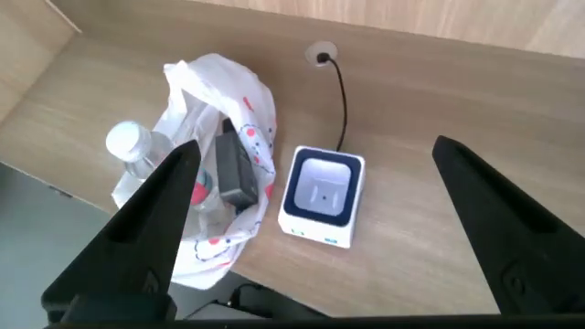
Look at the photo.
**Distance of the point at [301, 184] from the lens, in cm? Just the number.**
38.3

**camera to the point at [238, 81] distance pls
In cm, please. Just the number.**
42.5

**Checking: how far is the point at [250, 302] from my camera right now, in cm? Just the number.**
94.4

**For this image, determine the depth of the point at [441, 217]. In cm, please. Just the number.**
39.9

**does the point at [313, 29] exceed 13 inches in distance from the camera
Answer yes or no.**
Yes.

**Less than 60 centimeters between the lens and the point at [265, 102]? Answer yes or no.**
Yes.

